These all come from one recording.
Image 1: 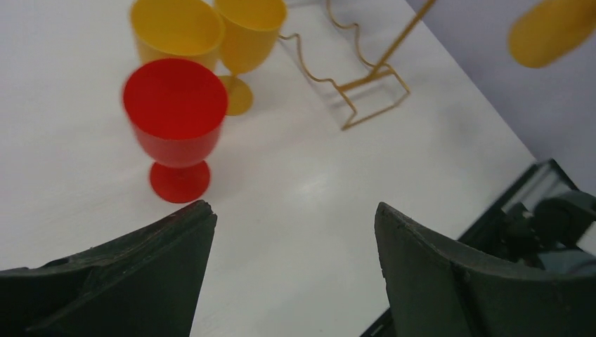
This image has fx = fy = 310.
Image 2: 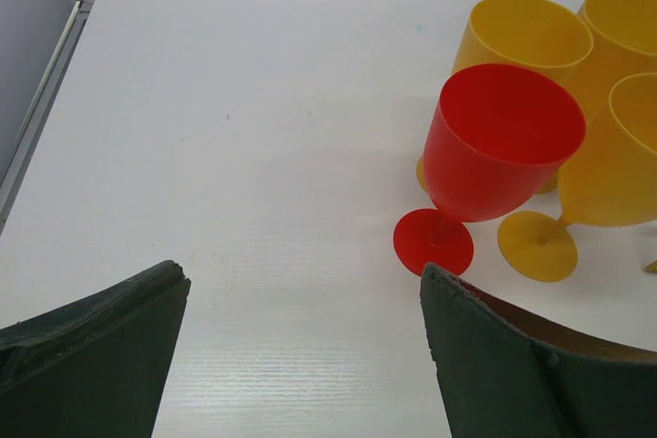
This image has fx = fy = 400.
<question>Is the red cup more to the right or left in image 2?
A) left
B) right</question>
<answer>B)</answer>
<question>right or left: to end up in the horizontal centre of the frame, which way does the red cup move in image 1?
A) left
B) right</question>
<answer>B)</answer>
